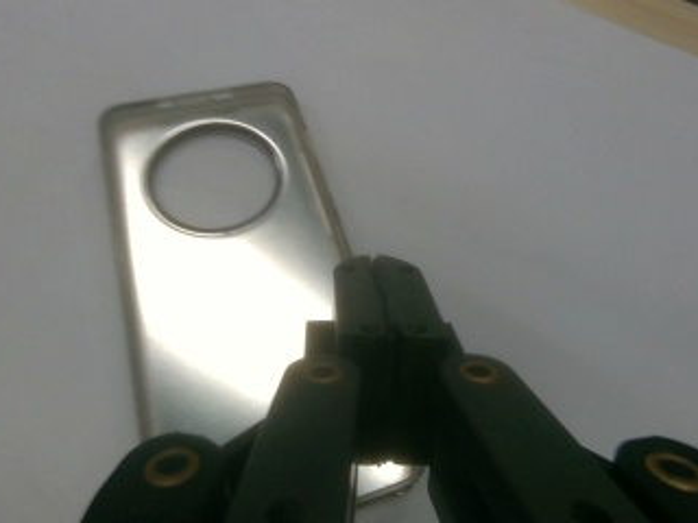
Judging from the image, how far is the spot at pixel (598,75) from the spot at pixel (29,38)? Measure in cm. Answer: 29.2 centimetres
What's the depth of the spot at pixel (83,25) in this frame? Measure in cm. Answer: 23.3 centimetres
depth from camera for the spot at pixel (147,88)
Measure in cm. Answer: 21.8 centimetres
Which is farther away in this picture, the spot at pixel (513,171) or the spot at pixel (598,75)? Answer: the spot at pixel (598,75)
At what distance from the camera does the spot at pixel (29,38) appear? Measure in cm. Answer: 22.4 centimetres
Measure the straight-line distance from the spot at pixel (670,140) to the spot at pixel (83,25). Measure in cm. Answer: 29.9 centimetres
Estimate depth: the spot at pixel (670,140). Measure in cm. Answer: 23.9 centimetres
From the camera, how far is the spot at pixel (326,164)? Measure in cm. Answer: 20.9 centimetres
